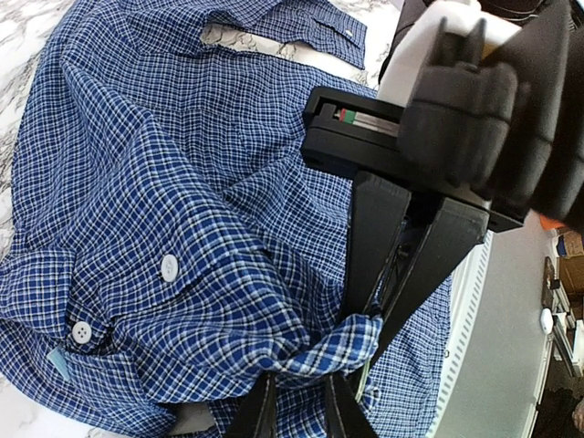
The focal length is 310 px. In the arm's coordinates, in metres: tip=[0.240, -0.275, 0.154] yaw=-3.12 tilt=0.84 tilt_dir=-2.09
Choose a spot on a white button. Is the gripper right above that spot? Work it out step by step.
White button: at (82, 328)
Going straight down, the gripper lands at: (301, 385)
Error right in the picture: about -0.086 m
Error up in the picture: about 0.009 m
Picture right, in the arm's axes = (cos(yaw), sin(yaw)) = (cos(-3.12), sin(-3.12)) = (-1.000, -0.022)
Picture up, in the arm's axes = (-sin(yaw), cos(yaw)) = (0.022, -1.000)
Move = error right * picture right + error up * picture up = -0.086 * (-1.000, -0.022) + 0.009 * (0.022, -1.000) = (0.086, -0.007) m
New position = tip + move = (0.240, -0.275) + (0.086, -0.007) = (0.326, -0.282) m
Length of the move = sqrt(0.086^2 + (-0.007)^2) = 0.086 m
Lined up (within 0.02 m)? 0.086 >= 0.02, so no
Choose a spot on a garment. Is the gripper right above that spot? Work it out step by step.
Garment: at (157, 152)
Going straight down, the gripper lands at: (301, 385)
Error right in the picture: about -0.050 m
Error up in the picture: about 0.100 m
Picture right, in the arm's axes = (cos(yaw), sin(yaw)) = (cos(-3.12), sin(-3.12)) = (-1.000, -0.022)
Picture up, in the arm's axes = (-sin(yaw), cos(yaw)) = (0.022, -1.000)
Move = error right * picture right + error up * picture up = -0.050 * (-1.000, -0.022) + 0.100 * (0.022, -1.000) = (0.052, -0.099) m
New position = tip + move = (0.240, -0.275) + (0.052, -0.099) = (0.292, -0.374) m
Length of the move = sqrt(0.052^2 + (-0.099)^2) = 0.112 m
Lined up (within 0.02 m)? 0.112 >= 0.02, so no
